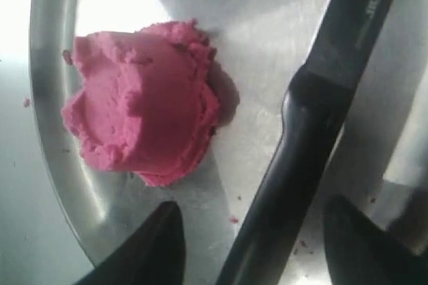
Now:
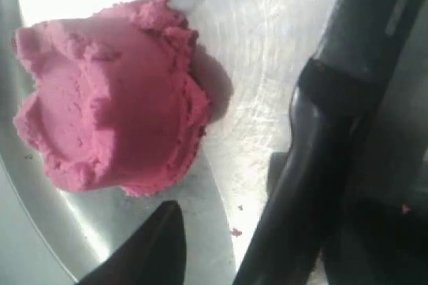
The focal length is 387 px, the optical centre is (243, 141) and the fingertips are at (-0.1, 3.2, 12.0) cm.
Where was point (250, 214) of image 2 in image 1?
[245, 204]
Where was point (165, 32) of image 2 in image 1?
[190, 47]
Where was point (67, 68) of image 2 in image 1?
[110, 70]
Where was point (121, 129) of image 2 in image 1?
[147, 119]
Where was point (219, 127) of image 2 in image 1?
[227, 128]
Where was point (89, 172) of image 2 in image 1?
[118, 152]
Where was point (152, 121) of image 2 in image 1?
[173, 117]
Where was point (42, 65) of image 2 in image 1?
[90, 67]
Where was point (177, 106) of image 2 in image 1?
[194, 107]
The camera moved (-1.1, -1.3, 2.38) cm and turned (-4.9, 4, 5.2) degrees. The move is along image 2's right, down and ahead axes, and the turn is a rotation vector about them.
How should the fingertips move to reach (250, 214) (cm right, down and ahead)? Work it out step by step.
Same point in image 1: (245, 204)
Lens distortion: small
Without the rotation = (245, 204) rotated by (4.9, -4, -5.2) degrees = (222, 171)
Parallax in y = 171 - 214 = -43 px
Pixels from centre = 171 - 141 = 30 px
Depth = (focal length * move down - pixels from centre * move ahead) / parallax = (387 * (-1.3) - 30 * 2.38) / (-43) = (-503.1 - 71.4) / (-43) = -574.5 / (-43) = 13.4 cm
Right of the camera = (x - centre x) * depth / focal length = (250 - 243) * 13.4 / 387 = 0.2 cm
Down from the camera = (y - centre y) * depth / focal length = (214 - 141) * 13.4 / 387 = 2.5 cm
Offset = (right, down, depth) - fingertips = (0.2, 2.5, 13.4) - (-0.1, 3.2, 12.0) = (0.3, -0.7, 1.4) cm
If I closed now, would that point be between the fingertips? maybe
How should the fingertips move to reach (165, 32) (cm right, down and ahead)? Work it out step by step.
Same point in image 1: (190, 47)
Lens distortion: small
Without the rotation = (190, 47) rotated by (4.9, -4, -5.2) degrees = (150, 16)
Parallax in y = 16 - 32 = -16 px
Pixels from centre = 16 - 141 = -125 px
Depth = (focal length * move down - pixels from centre * move ahead) / parallax = (387 * (-1.3) - (-125) * 2.38) / (-16) = (-503.1 - (-297.5)) / (-16) = -205.6 / (-16) = 12.8 cm
Right of the camera = (x - centre x) * depth / focal length = (165 - 243) * 12.8 / 387 = -2.6 cm
Down from the camera = (y - centre y) * depth / focal length = (32 - 141) * 12.8 / 387 = -3.6 cm
Offset = (right, down, depth) - fingertips = (-2.6, -3.6, 12.8) - (-0.1, 3.2, 12.0) = (-2.5, -6.8, 0.8) cm
If I closed now, would that point be between the fingertips? no
